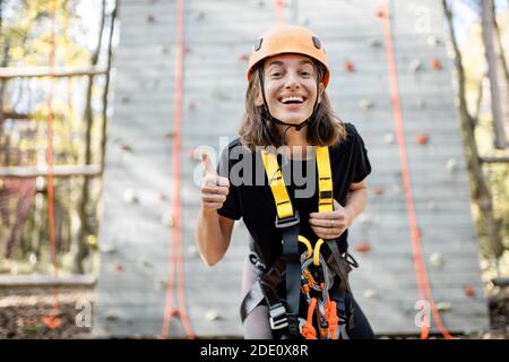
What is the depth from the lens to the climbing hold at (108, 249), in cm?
381.4
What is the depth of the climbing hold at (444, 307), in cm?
354.7
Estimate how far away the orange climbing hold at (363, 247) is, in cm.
366.8
